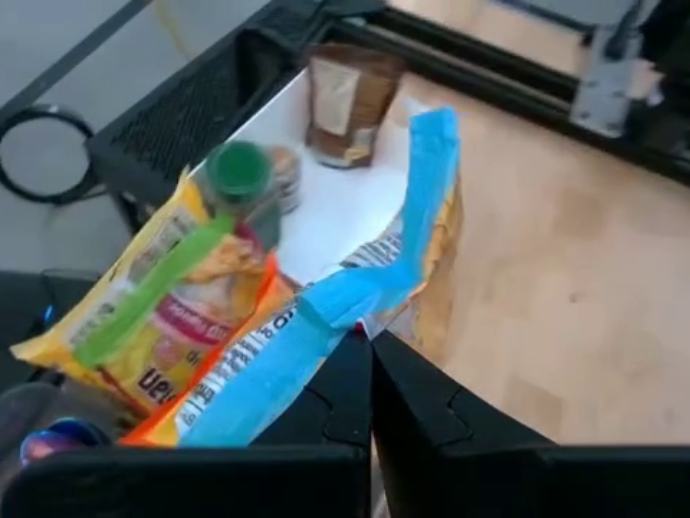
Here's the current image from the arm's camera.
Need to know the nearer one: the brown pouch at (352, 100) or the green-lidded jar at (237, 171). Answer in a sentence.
In this photo, of the brown pouch at (352, 100) and the green-lidded jar at (237, 171), the one closer to the camera is the green-lidded jar.
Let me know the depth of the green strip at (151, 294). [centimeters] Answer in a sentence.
Along the camera's viewing axis, the green strip at (151, 294) is 23.9 centimeters out.
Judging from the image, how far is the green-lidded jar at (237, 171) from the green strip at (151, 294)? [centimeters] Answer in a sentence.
In the real scene, the green-lidded jar at (237, 171) and the green strip at (151, 294) are separated by 10.3 centimeters, point to point.
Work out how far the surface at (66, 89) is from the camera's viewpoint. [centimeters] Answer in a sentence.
From the lens, the surface at (66, 89) is about 161.6 centimeters away.
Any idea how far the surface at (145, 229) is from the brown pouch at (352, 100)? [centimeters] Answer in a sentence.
The segment joining the surface at (145, 229) and the brown pouch at (352, 100) has a length of 20.7 centimeters.
